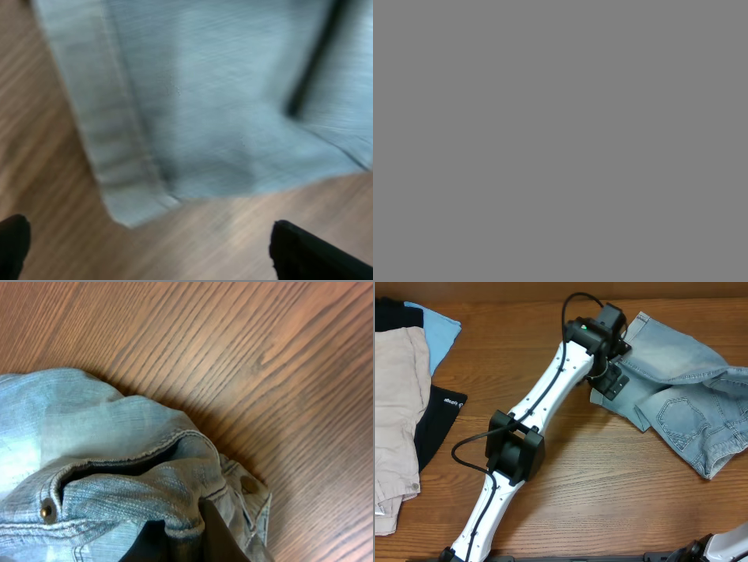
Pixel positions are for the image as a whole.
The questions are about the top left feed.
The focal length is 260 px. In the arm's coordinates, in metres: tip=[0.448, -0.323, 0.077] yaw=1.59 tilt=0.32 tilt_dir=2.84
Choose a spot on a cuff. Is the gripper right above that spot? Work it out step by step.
Cuff: pixel (126, 169)
Where the gripper would land: (138, 169)
Error right in the picture ≈ -0.008 m
Error up in the picture ≈ 0.001 m
Picture right, in the arm's axes = (cos(yaw), sin(yaw)) = (cos(1.59), sin(1.59)) = (-0.019, 1.000)
Picture up, in the arm's axes = (-sin(yaw), cos(yaw)) = (-1.000, -0.019)
Move = error right × picture right + error up × picture up = -0.008 × (-0.019, 1.000) + 0.001 × (-1.000, -0.019) = (-0.001, -0.008) m
Target = tip + move = (0.448, -0.323) + (-0.001, -0.008) = (0.447, -0.331) m
Distance to move = √((-0.001)² + (-0.008)²) = 0.008 m
Lined up (within 0.02 m)? 0.008 < 0.02, so yes
